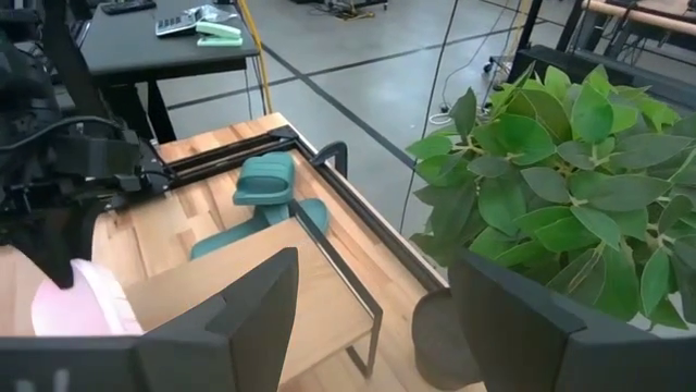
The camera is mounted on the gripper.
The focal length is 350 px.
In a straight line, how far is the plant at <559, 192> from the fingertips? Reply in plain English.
Distance from the claw tips to the plant at <559, 192> is estimated at 13.5 cm.
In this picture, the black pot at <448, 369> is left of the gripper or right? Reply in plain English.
To bring the tool in line with the black pot at <448, 369>, nudge it right.
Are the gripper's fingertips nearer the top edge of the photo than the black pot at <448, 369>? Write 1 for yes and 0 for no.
1.
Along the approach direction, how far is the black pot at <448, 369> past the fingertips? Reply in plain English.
Only counting the approach direction, the black pot at <448, 369> is forward of the fingertip plane by 22.8 cm.
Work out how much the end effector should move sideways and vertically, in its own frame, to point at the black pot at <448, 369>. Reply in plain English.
Aligning the claw with the black pot at <448, 369> in the tool frame takes 11.6 cm right and 28.7 cm down.
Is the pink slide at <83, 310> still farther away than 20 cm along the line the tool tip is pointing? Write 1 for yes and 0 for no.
0
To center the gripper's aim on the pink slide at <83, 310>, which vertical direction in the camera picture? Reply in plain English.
The gripper, to aim squarely at the pink slide at <83, 310>, must move in the image down.
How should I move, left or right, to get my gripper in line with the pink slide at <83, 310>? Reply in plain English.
From the hand's current position, the pink slide at <83, 310> is to the left.
